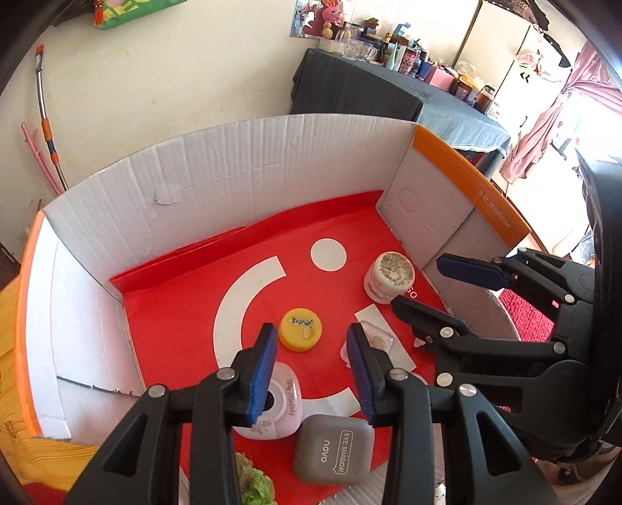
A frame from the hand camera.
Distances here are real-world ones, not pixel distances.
(1) Compute the norm of the vector from the spot at pixel [246, 103] to the spot at pixel [311, 79].
Solution: Approx. 33.1 cm
(2) What's the camera depth reading for the spot at pixel [210, 296]?
Solution: Approx. 17.1 cm
(3) Judging from the image, how far is the spot at pixel [485, 297] from the spot at pixel [210, 296]?
Solution: Approx. 22.9 cm
(4) What distance is the spot at pixel [250, 306] from the camera at?
Solution: Approx. 17.5 cm
